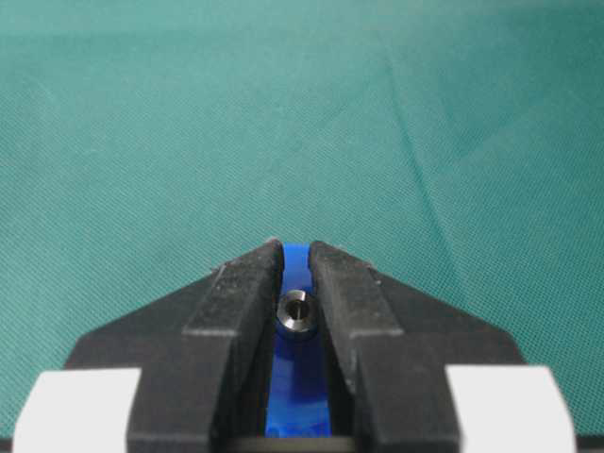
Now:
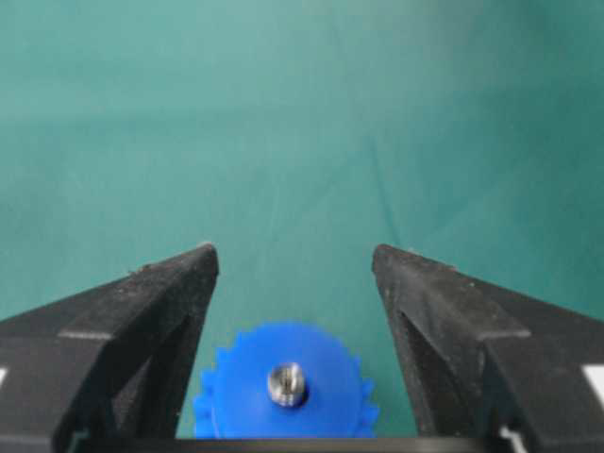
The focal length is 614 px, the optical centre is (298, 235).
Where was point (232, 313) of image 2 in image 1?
[231, 247]
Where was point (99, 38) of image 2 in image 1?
out of view
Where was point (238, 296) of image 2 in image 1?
[237, 228]
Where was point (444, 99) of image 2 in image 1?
[464, 22]
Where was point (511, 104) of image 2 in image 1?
[539, 28]
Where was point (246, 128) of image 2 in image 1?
[246, 49]
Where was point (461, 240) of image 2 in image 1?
[486, 171]
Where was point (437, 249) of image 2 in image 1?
[459, 180]
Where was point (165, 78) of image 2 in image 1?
out of view
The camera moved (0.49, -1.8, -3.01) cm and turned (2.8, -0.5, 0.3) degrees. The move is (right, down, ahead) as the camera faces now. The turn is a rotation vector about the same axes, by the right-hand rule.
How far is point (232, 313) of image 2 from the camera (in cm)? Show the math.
Same point in image 1: (231, 247)
Lens distortion: small
With the camera's turn undone = (231, 247) rotated by (-2.8, 0.5, -0.3) degrees = (236, 277)
Disparity in y = 277 - 313 = -36 px
Pixels from centre = 277 - 235 = 42 px
Depth = (focal length × move down - pixels from centre × move ahead) / disparity = (614 × (-1.8) - 42 × (-3.01)) / (-36) = (-1105.2 - (-126.42)) / (-36) = -978.78 / (-36) = 27.2 cm
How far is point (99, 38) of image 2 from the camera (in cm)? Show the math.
Same point in image 1: out of view, so can't triangulate
Depth by eye ≈ 36.0 cm
